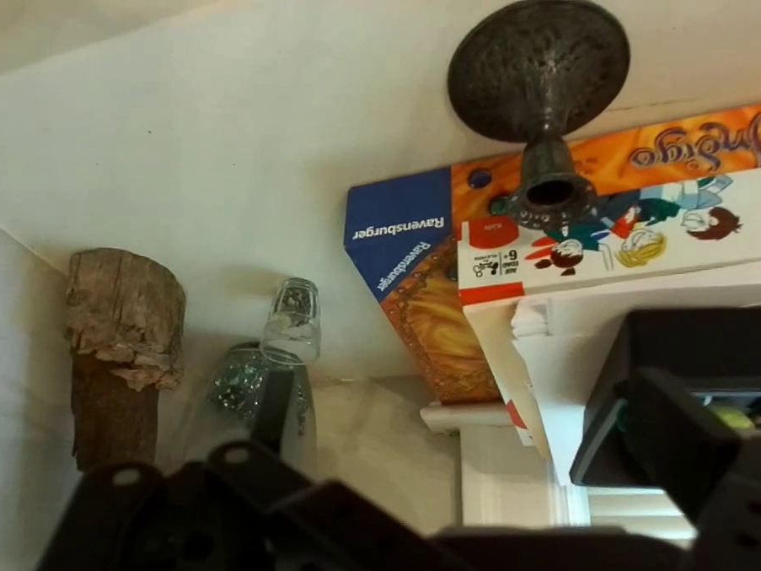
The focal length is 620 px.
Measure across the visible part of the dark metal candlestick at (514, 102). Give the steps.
Real size ≈ 8.3 cm
Edges: (448, 86), (587, 121)
Apparent size = √((587 − 448)² + (121 − 86)²) = 143 px
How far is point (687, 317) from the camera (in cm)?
29.6
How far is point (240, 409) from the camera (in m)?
0.606
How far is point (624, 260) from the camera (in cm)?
31.3
